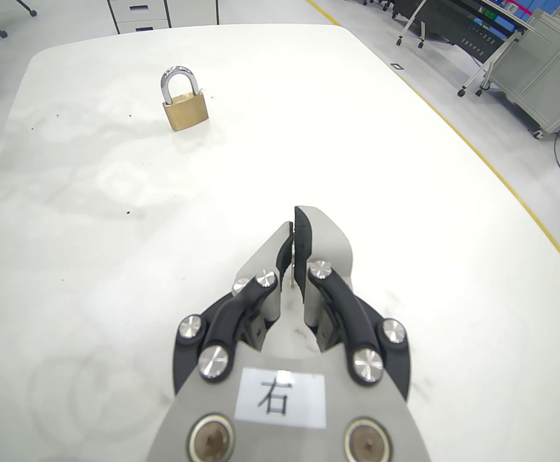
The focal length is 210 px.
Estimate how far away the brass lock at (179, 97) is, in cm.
23.1
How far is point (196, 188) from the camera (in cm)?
20.8
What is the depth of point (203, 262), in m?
0.172
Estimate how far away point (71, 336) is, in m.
0.136
